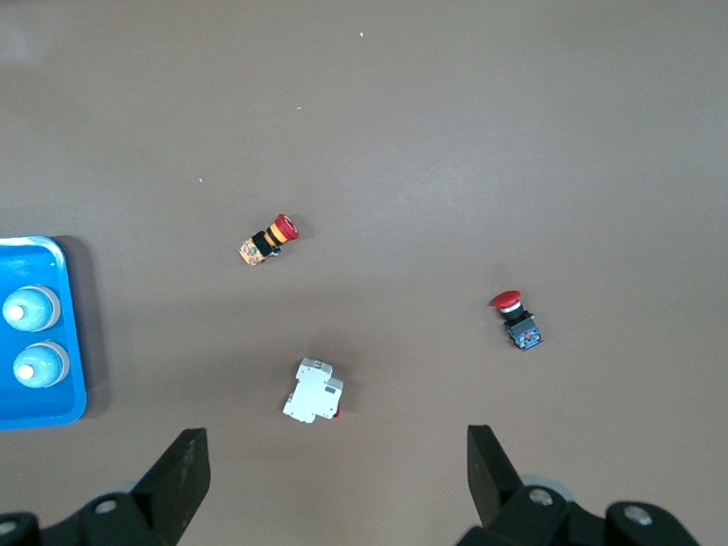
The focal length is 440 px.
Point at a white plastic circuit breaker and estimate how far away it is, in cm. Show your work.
Position in the image: (316, 393)
Opposite edges: (306, 422), (327, 364)
Span in the image = √((327 - 306)² + (422 - 364)²) = 62 px
True span ≈ 8.4 cm
Depth = focal length × true span / span in the image = 440 × 8.4 / 62 = 59.6 cm
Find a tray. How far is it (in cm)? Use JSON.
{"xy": [31, 261], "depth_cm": 61.2}
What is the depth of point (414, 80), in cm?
58.7
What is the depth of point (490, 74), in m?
0.586
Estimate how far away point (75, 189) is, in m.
0.604
